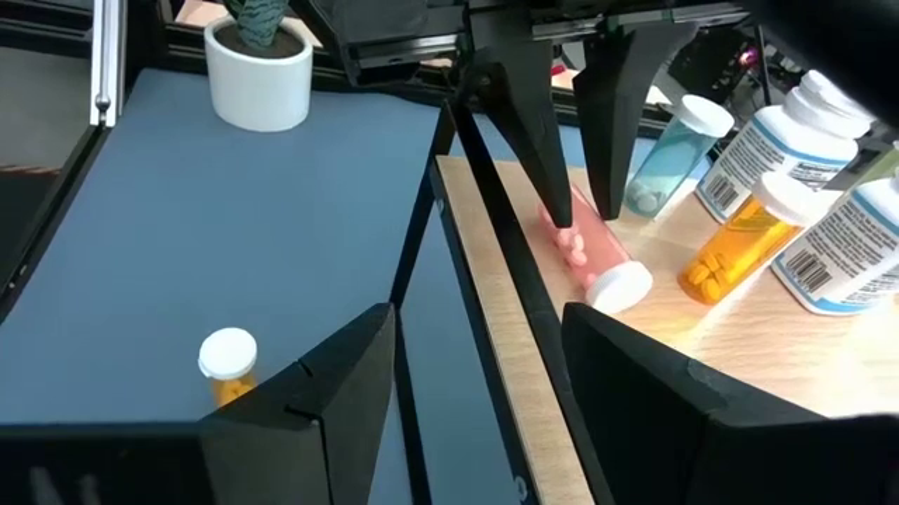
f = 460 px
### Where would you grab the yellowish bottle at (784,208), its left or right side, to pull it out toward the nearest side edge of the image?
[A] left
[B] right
[B] right

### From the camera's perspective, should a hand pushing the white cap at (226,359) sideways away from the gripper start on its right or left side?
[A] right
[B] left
[A] right

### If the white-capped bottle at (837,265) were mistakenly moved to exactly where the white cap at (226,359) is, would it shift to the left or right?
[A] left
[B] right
[A] left

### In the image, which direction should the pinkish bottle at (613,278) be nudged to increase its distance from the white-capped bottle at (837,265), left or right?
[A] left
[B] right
[A] left

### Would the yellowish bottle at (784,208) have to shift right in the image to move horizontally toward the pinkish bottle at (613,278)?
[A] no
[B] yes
[A] no

